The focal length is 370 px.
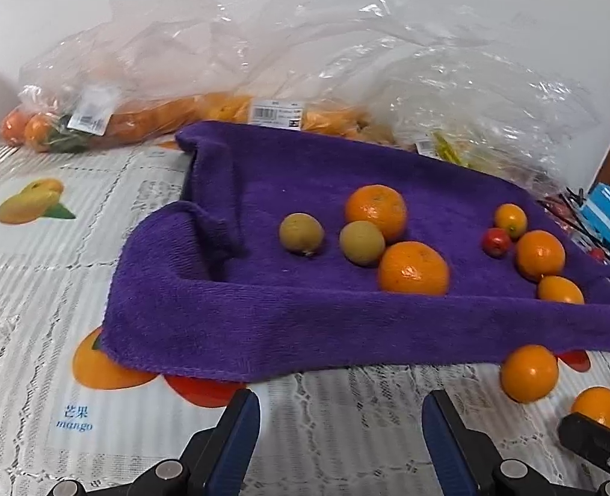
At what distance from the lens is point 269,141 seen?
0.305m

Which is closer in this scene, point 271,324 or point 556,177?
point 271,324

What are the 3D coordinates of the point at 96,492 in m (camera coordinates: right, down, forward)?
(-0.053, 0.055, 0.064)

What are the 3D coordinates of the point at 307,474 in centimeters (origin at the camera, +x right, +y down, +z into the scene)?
(-0.1, 8.4, 12.0)

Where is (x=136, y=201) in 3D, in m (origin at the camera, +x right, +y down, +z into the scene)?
(-0.119, -0.036, 0.243)

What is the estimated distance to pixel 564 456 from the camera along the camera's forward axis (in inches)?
5.39

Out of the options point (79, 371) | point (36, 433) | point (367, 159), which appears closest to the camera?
point (36, 433)

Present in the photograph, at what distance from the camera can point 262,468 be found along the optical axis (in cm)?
11.9

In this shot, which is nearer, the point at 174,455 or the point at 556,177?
the point at 174,455

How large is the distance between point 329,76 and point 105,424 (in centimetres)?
33.6

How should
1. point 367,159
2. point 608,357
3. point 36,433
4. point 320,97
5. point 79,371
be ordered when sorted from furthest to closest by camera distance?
1. point 320,97
2. point 367,159
3. point 608,357
4. point 79,371
5. point 36,433

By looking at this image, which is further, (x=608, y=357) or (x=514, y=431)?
(x=608, y=357)

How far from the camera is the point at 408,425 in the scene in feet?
0.476

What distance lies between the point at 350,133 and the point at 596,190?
0.346 metres

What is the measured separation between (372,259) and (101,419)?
0.169 metres

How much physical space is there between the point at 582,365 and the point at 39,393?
32.5 centimetres

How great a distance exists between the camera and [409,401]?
0.157m

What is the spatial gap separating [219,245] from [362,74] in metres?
0.257

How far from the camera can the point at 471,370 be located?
179 mm

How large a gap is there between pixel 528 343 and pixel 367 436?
118 millimetres

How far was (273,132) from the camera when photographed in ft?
1.002

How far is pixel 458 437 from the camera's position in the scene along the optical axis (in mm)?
79

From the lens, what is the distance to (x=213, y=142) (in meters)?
0.250
